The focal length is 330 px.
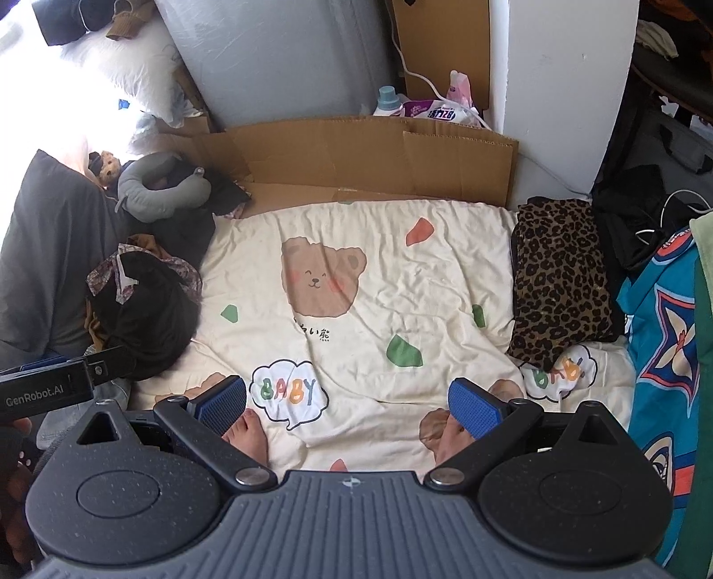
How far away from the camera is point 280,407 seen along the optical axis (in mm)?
623

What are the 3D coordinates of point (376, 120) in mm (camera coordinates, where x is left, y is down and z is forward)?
(-53, -421, 686)

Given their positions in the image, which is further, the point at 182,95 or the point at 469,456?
the point at 182,95

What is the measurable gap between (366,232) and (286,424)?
489mm

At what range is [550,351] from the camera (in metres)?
0.567

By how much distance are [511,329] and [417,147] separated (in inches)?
17.97

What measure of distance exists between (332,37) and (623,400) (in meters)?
1.010

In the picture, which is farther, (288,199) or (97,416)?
(288,199)

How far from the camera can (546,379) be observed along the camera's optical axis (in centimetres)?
55.7

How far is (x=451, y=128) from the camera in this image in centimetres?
65.1

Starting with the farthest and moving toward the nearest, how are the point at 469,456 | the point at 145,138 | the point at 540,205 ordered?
the point at 145,138
the point at 540,205
the point at 469,456

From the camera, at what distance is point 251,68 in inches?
25.89

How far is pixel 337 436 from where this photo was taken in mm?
579

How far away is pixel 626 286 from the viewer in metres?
0.557

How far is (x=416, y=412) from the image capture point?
58.5cm

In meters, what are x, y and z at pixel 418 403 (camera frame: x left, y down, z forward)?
(-0.122, 0.195, 0.593)

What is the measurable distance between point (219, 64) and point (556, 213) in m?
0.928

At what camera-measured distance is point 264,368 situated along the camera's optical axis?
2.208 feet

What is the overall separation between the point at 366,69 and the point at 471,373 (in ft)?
2.486

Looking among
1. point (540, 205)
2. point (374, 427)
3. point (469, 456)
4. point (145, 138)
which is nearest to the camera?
point (469, 456)

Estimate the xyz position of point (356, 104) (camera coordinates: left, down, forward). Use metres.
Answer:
(-0.007, -0.503, 0.739)

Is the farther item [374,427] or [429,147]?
[429,147]

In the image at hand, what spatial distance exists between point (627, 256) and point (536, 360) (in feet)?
1.171
